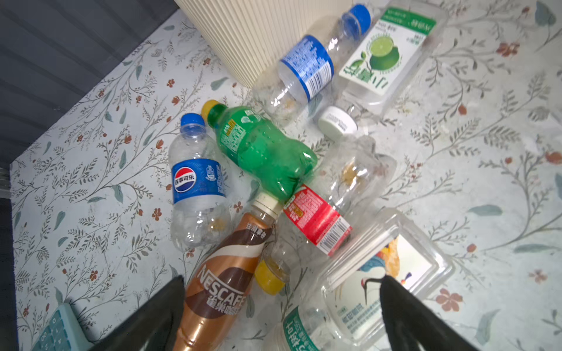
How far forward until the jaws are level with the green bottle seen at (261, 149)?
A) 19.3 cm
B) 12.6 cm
B)
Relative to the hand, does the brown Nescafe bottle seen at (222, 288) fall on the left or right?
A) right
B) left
B)
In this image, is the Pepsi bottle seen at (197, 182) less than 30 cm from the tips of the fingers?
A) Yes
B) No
A)
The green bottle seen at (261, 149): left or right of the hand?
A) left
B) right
A)
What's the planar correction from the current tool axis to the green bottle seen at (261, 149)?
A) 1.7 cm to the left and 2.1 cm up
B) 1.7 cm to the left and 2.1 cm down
A)
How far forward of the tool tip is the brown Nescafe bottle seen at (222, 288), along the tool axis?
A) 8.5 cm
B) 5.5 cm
B)
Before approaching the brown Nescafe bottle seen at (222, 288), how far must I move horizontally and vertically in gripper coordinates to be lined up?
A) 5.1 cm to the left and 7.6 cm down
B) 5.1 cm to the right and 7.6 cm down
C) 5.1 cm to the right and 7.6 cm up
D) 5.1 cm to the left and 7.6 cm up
A)
